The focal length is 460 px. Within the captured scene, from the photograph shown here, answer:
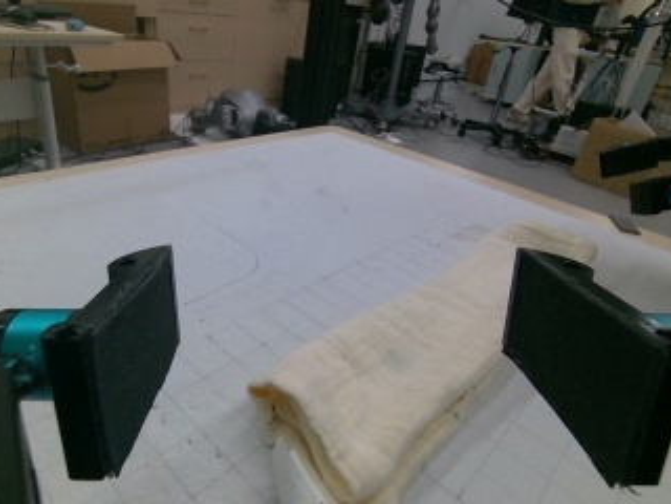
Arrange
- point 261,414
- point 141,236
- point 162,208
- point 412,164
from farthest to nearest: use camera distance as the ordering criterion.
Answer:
point 412,164 → point 162,208 → point 141,236 → point 261,414

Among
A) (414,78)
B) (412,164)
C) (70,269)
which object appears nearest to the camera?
(70,269)

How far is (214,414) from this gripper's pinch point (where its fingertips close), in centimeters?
12.5

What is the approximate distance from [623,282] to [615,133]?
9.283 feet

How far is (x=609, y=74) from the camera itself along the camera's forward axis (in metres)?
3.291

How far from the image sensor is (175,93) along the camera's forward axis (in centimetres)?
277.3

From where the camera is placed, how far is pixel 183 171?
0.453 metres

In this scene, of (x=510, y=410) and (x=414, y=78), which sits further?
(x=414, y=78)

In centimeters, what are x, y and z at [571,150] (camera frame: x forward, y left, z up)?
(319.9, -158.4, 68.7)

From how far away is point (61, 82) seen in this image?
2.041 meters

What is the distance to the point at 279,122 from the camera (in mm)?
2487

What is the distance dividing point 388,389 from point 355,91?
4.085m

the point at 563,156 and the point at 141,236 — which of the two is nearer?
the point at 141,236

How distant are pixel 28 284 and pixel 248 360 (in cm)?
14.7

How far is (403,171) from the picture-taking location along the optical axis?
554mm

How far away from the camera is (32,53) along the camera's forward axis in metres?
1.548

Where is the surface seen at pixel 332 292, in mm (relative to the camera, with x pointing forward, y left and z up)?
(305, 3, -27)

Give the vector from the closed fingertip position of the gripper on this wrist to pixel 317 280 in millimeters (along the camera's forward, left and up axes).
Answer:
(202, 13, -12)

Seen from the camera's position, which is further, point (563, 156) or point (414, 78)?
point (414, 78)

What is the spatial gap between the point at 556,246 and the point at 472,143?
3.266 m

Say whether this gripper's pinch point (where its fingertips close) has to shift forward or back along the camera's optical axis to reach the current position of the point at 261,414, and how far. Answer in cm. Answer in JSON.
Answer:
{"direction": "forward", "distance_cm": 8.3}

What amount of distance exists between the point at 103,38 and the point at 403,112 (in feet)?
8.769

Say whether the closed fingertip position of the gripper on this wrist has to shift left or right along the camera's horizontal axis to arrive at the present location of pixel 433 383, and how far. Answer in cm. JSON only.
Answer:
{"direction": "right", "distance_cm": 4.6}

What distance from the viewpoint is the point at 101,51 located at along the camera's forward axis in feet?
6.548

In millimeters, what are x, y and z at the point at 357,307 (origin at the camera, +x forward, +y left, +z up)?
(295, -13, -36)

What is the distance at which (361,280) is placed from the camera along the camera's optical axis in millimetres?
325

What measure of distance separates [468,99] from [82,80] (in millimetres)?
3354
